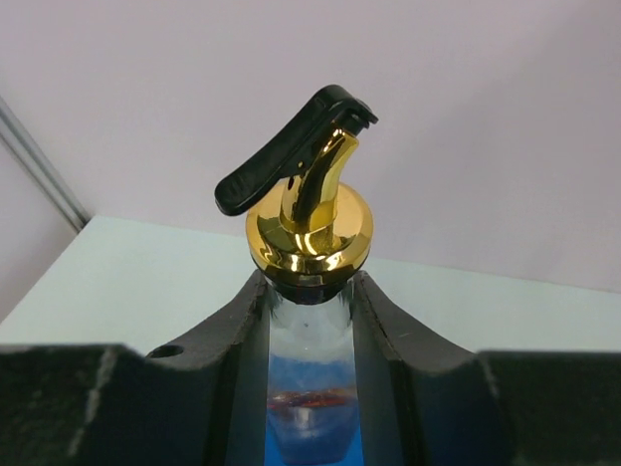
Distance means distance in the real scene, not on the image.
> Please estimate how far the spot at 155,159 lies from the spot at 367,291.
Approximately 0.560 m
> depth from camera for the spot at 295,211
Approximately 0.102 m
> closer one? the spot at 164,150 / the spot at 413,192
The spot at 413,192
> If I'm looking through this camera, how far away is the spot at 277,85?
Approximately 0.447 m
